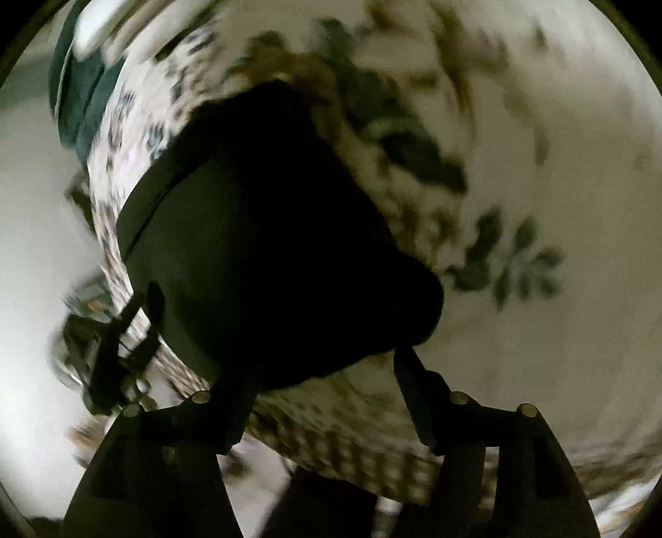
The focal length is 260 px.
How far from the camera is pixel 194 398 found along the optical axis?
0.070 metres

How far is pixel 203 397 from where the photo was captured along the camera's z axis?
7.1cm

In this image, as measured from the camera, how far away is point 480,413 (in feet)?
0.198

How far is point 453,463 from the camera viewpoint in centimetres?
4.6
